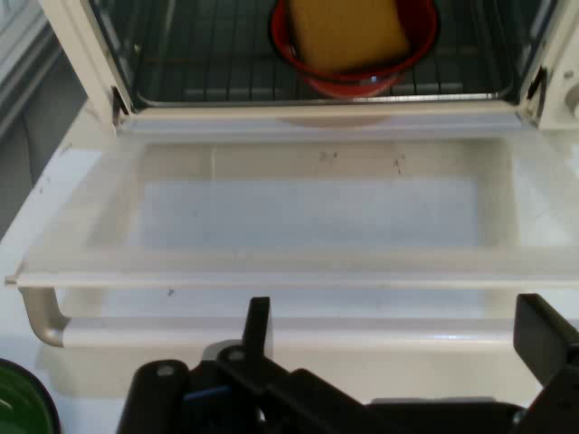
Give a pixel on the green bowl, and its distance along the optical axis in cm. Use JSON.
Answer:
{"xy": [23, 401], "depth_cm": 41.8}

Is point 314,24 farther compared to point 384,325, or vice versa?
point 314,24

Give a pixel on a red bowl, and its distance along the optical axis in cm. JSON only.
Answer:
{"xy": [343, 79], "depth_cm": 49.4}

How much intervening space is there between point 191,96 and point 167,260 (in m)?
0.261

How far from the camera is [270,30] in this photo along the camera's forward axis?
20.66 inches

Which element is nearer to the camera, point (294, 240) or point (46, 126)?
point (294, 240)

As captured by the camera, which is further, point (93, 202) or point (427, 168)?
point (427, 168)

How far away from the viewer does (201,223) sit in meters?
0.533

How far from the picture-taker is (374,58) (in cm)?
52.4

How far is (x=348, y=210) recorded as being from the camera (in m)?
0.528

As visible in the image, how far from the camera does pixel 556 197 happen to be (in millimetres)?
500

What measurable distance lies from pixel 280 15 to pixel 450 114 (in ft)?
0.625

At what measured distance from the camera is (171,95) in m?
0.562

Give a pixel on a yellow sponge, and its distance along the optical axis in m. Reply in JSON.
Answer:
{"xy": [348, 32], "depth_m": 0.520}

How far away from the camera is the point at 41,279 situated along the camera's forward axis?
34.6cm

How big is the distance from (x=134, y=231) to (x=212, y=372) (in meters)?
0.427

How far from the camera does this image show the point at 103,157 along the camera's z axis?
0.501 meters

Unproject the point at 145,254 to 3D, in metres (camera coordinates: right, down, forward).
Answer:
(-0.095, 0.025, 0.359)

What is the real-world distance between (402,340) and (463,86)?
31.0cm

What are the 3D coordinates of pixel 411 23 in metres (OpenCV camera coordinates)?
(0.118, -0.188, 0.536)
